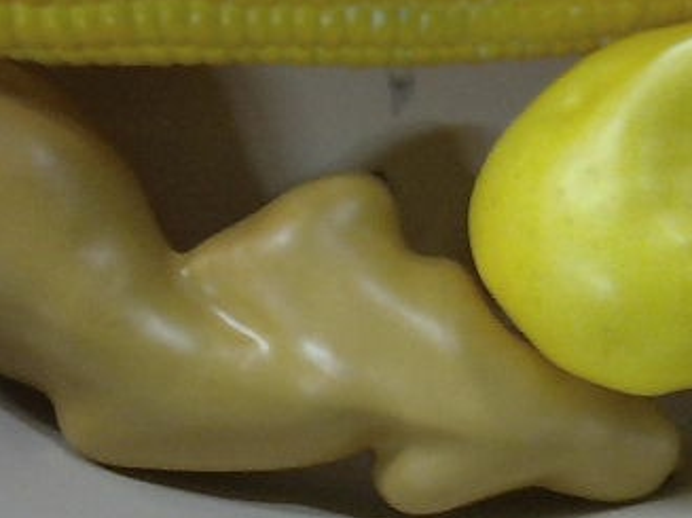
Checking: how far is pixel (x=475, y=174) from my camera right now? -> About 177 mm
Work out which of pixel (x=238, y=87) and pixel (x=453, y=320) is closer to the camera. -> Pixel (x=453, y=320)
I need to know: is pixel (x=271, y=385) nearer the camera than pixel (x=261, y=123) is? -> Yes
When you look at this picture and think about how far things are from the camera, which would you say is nearer, pixel (x=197, y=125) or pixel (x=176, y=398)? -> Pixel (x=176, y=398)
